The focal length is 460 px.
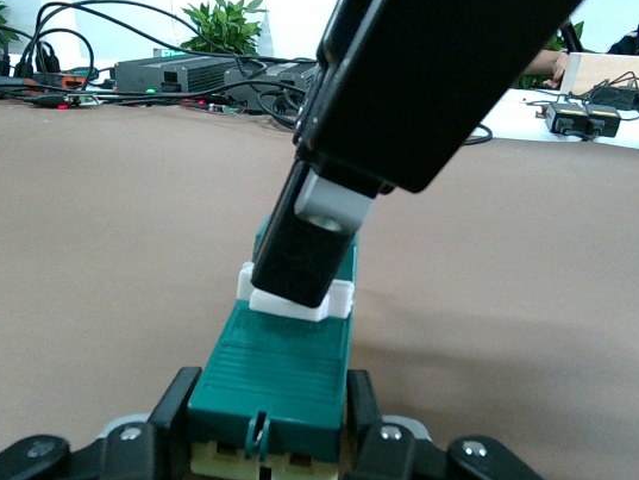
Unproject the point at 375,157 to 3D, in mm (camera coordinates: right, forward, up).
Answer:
(14, 116, 21)

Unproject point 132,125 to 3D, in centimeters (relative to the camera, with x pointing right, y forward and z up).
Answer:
(-22.5, 55.0, 13.8)

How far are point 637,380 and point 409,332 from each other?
0.307ft

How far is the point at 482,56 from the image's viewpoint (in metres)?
0.101

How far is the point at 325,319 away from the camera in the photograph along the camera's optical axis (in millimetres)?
165

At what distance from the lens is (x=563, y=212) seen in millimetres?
363

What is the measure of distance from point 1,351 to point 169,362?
0.226ft

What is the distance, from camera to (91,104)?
2.101ft

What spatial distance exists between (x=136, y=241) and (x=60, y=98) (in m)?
0.458

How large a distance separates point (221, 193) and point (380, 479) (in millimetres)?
293

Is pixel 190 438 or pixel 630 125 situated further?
pixel 630 125

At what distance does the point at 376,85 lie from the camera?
0.106 metres

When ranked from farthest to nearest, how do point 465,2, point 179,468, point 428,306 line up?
point 428,306, point 179,468, point 465,2

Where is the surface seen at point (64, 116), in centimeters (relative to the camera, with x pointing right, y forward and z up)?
(-32.5, 57.9, 15.8)

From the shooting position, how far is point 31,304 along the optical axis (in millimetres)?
215

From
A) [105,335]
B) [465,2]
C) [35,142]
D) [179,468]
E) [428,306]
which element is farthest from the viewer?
[35,142]

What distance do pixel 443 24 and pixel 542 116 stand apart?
0.807 metres

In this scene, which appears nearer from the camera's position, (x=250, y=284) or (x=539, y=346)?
(x=250, y=284)

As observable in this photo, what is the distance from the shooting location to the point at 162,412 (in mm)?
126

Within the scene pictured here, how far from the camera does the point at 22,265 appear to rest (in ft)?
0.810

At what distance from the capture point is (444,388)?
18.1 cm

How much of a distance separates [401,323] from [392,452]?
11.3 centimetres

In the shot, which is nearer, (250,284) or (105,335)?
(250,284)
